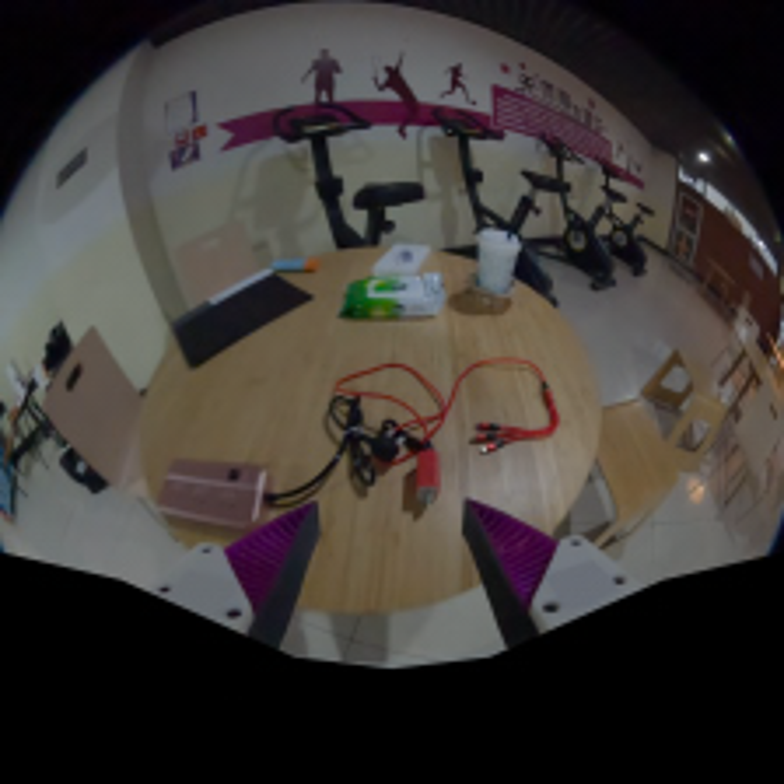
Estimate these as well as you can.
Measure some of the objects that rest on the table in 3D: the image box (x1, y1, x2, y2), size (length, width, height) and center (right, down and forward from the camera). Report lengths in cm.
- black cable: [266, 396, 374, 508], [17.0, 9.2, 2.6], [-7.0, 8.8, 36.4] cm

